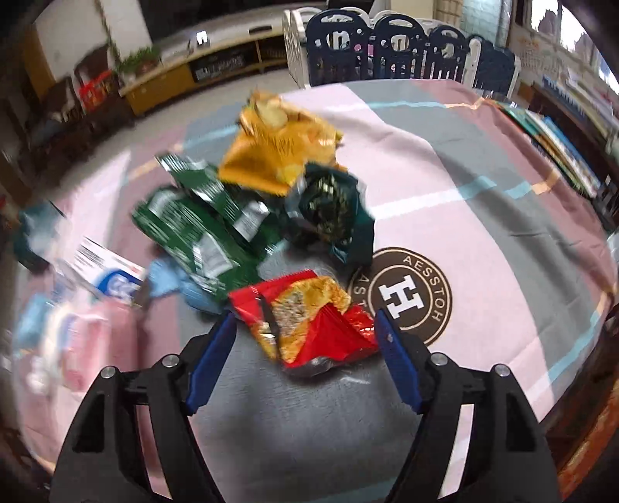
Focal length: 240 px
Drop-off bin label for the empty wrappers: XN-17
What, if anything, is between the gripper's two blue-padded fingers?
A red and yellow wrapper
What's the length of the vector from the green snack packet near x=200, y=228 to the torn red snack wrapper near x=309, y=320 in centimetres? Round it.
approx. 10 cm
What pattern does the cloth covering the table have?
The cloth has wide stripes and bands in pink, grey and mauve, with thinner light blue and white lines.
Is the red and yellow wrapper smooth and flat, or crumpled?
The red and yellow wrapper is crumpled.
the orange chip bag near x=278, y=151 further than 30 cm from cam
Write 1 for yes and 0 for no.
0
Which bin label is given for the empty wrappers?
XN-17
